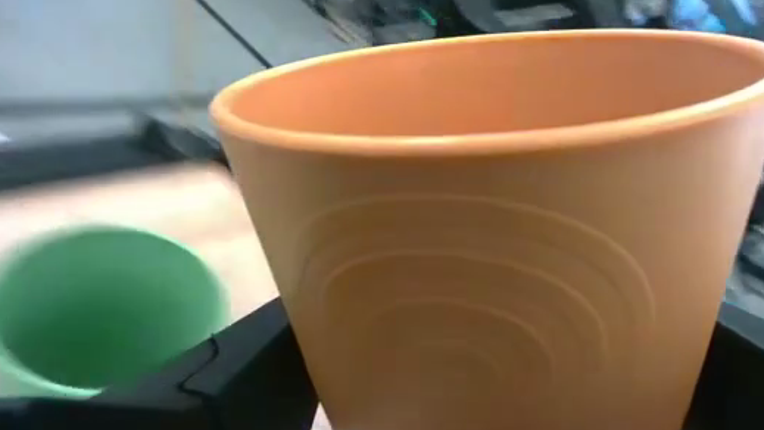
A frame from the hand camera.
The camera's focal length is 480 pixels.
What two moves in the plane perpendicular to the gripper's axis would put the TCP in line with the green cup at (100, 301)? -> 18.0 cm to the left, 6.2 cm down.
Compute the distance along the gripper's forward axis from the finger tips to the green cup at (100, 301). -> 10.6 cm.
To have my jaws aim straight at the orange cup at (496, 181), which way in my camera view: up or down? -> Up.
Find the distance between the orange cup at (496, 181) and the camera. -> 4.8 cm.
